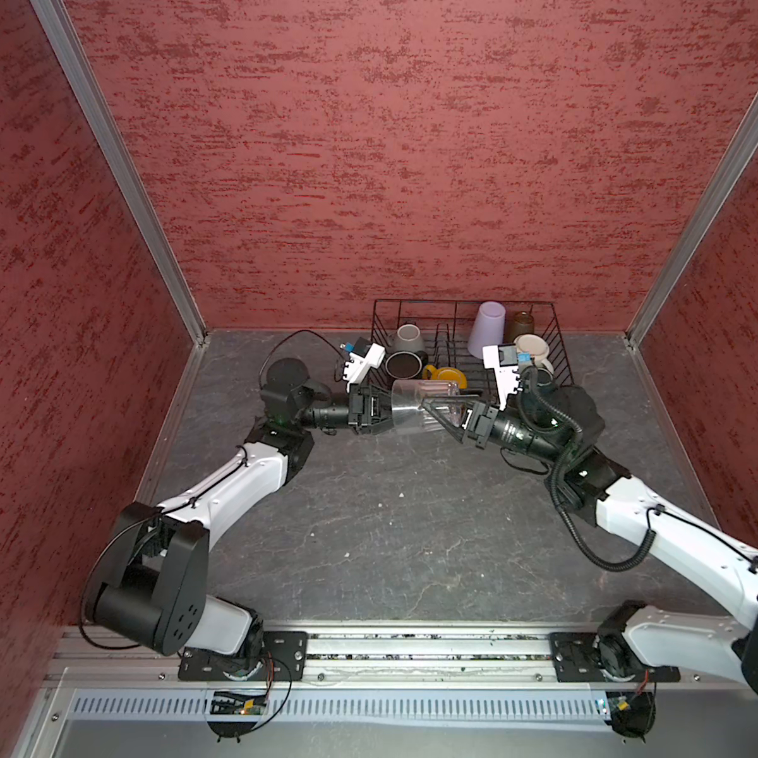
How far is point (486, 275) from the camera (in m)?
1.13
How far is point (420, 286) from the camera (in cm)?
115.4
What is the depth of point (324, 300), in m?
1.19
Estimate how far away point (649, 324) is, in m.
1.23
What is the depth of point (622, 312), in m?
1.23
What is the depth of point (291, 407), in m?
0.63
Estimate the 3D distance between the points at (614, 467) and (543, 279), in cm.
66.0
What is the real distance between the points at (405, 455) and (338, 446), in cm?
15.0
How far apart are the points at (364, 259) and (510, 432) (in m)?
0.63
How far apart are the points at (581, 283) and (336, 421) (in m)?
0.79
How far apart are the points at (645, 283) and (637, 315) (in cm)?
10.3
